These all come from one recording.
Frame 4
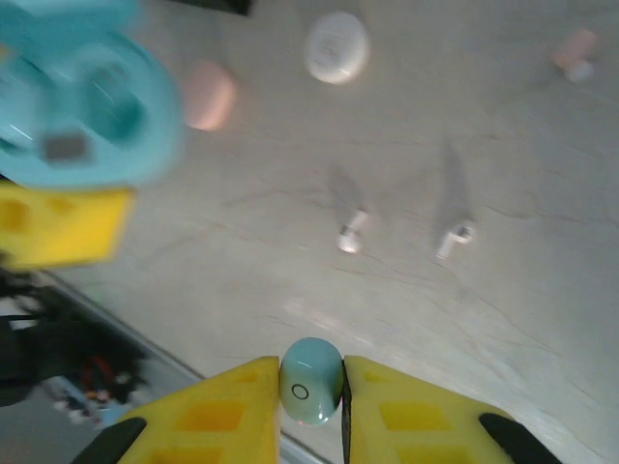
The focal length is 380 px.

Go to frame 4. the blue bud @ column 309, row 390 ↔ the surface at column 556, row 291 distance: 216 mm
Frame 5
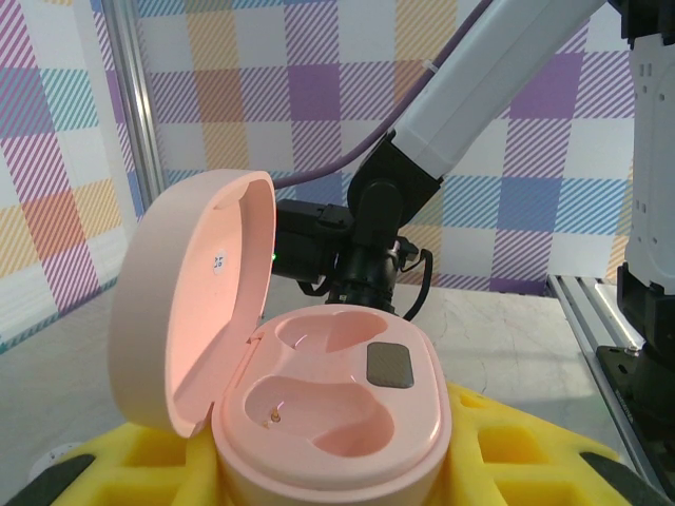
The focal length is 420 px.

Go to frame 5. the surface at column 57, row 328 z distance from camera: 583 mm
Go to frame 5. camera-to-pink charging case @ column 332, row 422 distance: 76 mm
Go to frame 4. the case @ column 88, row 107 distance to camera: 99 mm
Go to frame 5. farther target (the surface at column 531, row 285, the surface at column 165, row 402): The surface at column 531, row 285
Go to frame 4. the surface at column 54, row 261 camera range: 112 mm
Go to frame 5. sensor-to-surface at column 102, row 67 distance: 701 mm
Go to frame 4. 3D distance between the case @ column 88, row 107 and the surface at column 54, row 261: 47 mm
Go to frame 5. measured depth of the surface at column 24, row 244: 586 mm
